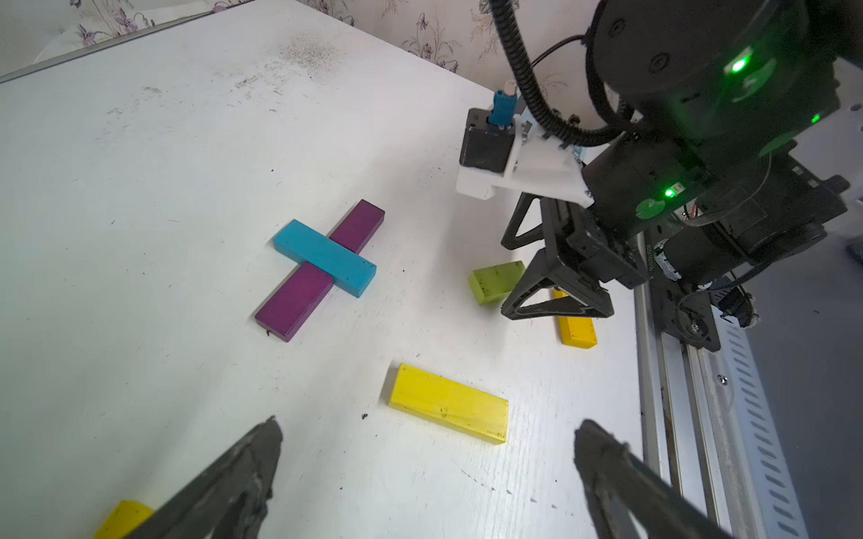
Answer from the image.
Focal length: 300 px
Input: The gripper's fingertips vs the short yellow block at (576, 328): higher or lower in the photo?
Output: Lower.
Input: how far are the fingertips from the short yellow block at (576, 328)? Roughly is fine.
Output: 10 in.
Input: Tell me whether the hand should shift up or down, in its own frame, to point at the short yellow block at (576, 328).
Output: Down.
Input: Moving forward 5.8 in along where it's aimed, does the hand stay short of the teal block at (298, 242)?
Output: Yep.
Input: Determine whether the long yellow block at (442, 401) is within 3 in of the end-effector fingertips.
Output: Nope.
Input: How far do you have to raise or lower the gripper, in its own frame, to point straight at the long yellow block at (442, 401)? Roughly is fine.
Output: Down by 4 in.
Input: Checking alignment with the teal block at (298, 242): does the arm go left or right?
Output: Left.
